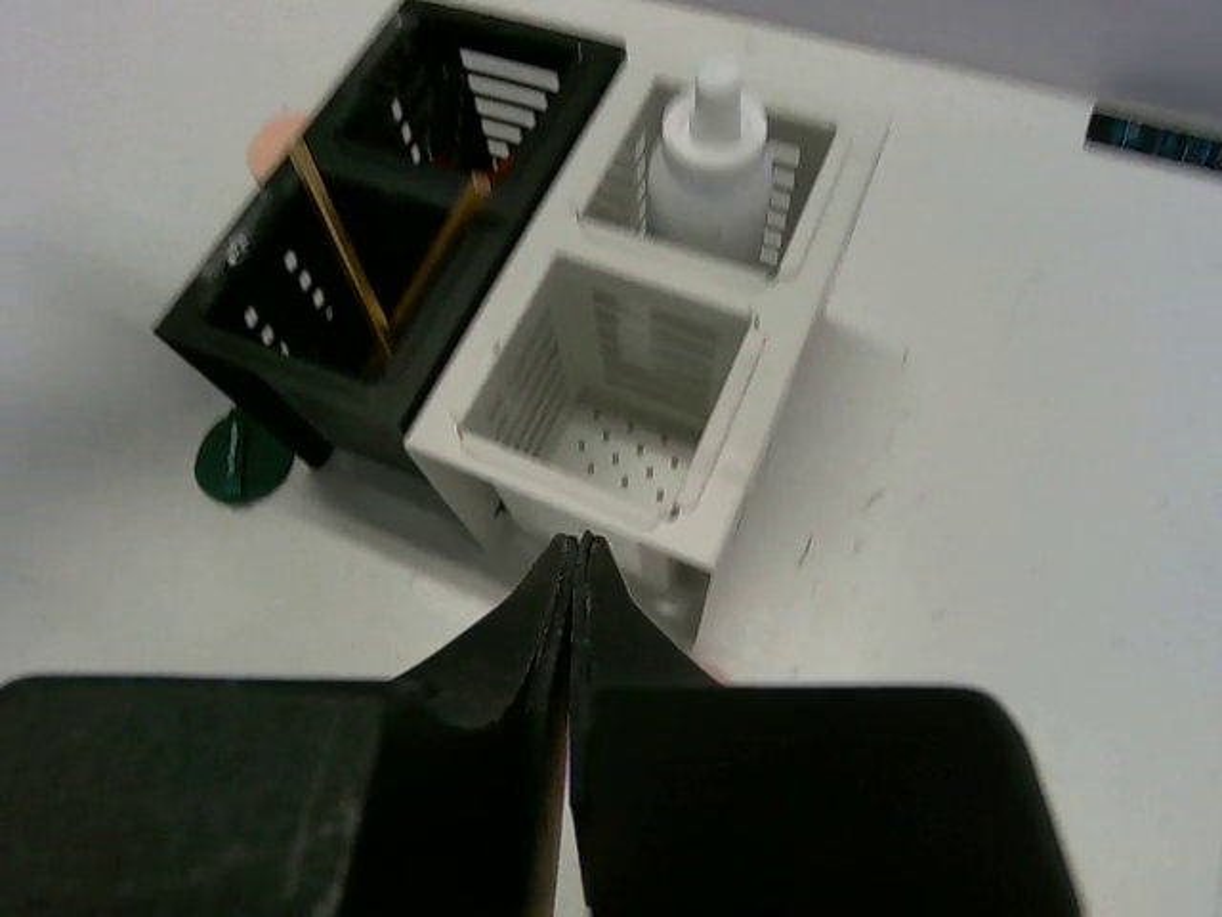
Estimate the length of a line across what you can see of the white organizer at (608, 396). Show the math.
Physical size ≈ 10.6 cm
Opposite edges: (514, 256), (789, 381)
Apparent size = √((789 - 514)² + (381 - 256)²) = 302 px
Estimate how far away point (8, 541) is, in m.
0.38
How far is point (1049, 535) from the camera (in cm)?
34.5
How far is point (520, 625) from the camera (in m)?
0.10
